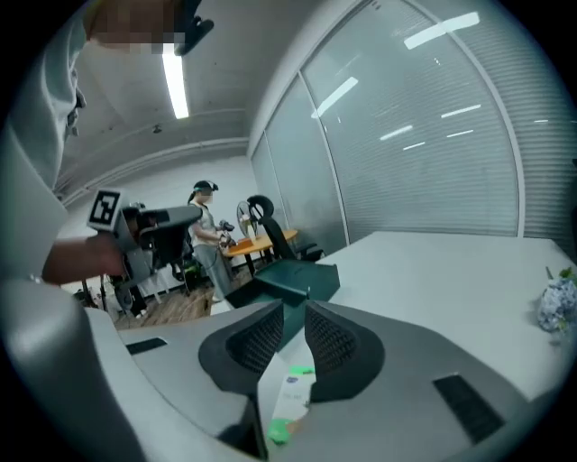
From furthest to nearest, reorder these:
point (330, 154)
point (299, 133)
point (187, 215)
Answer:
point (299, 133) → point (330, 154) → point (187, 215)

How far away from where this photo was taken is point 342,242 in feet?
4.006

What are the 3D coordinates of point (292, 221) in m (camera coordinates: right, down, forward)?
(0.048, -0.160, 2.008)

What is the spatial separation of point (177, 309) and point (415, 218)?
3.150m

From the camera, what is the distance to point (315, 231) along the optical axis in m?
1.553

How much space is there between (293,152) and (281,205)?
891 millimetres

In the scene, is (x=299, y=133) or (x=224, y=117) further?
(x=224, y=117)

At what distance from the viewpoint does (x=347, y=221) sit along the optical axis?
1102mm

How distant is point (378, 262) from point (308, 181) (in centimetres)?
116.0

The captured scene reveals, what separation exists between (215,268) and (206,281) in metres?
1.556

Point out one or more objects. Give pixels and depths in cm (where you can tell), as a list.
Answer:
- open box [293,278]: 38.4 cm
- bandage box [291,397]

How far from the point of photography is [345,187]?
1.019m

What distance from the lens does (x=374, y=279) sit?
1.251 feet

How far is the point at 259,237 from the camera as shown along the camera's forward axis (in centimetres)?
194.6

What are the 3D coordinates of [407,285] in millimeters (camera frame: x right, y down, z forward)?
(332, 149, 297)

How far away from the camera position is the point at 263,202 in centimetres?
83.0

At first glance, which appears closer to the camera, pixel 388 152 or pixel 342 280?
pixel 342 280

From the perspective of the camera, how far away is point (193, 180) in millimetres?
2722
